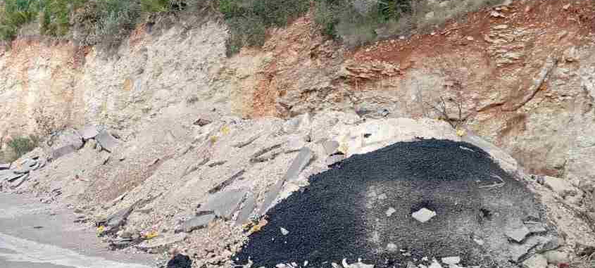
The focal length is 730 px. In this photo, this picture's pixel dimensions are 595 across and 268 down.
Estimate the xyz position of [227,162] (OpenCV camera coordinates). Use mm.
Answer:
(-1109, 452, 11473)

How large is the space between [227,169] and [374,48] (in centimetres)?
421

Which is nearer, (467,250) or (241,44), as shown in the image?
(467,250)

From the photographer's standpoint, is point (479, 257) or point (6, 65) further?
point (6, 65)

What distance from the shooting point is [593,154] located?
9883 mm

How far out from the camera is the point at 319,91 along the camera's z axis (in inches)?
575

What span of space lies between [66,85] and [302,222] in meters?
17.0

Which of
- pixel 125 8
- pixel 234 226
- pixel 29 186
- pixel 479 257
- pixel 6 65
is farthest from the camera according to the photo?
pixel 6 65

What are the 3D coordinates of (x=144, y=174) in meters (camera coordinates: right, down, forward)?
(-2.89, 0.76, 13.68)

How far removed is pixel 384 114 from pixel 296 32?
404 cm

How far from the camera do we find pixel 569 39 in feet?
36.2

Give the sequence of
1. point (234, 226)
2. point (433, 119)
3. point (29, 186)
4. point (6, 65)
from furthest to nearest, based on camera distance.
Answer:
point (6, 65) > point (29, 186) > point (433, 119) > point (234, 226)

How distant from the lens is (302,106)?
14.9 metres

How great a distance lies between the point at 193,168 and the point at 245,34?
548cm

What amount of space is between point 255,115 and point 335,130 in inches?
227

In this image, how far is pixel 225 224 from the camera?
30.8 feet

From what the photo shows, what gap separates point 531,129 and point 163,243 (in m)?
5.50

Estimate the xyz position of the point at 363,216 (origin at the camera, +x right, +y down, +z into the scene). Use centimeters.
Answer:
(72, 91, 819)

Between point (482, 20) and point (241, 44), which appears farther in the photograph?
point (241, 44)

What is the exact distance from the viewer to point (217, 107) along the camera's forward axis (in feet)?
56.1

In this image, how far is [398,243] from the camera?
7843 millimetres

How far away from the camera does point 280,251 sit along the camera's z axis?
820 cm

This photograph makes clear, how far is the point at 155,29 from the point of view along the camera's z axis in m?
20.4
